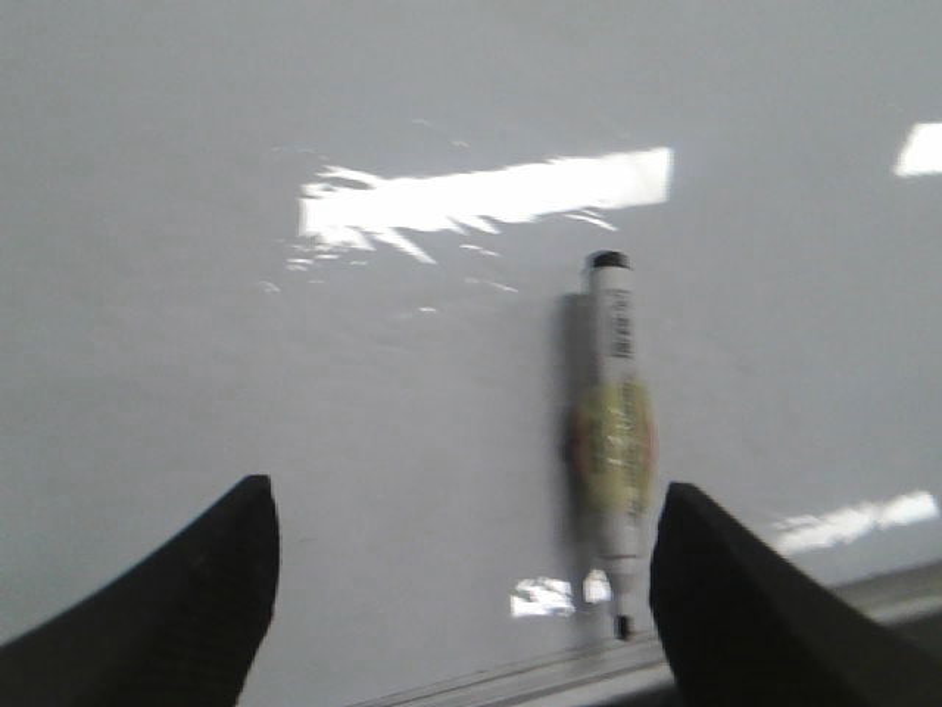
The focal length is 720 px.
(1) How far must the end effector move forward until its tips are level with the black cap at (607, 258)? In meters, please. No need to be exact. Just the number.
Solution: 0.16
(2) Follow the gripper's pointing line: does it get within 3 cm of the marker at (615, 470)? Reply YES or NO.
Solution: NO
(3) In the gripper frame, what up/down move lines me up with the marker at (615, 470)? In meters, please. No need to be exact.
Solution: 0.06 down
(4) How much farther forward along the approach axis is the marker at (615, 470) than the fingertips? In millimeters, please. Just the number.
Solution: 111
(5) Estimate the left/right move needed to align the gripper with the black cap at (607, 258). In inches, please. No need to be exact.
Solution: 2 to the right
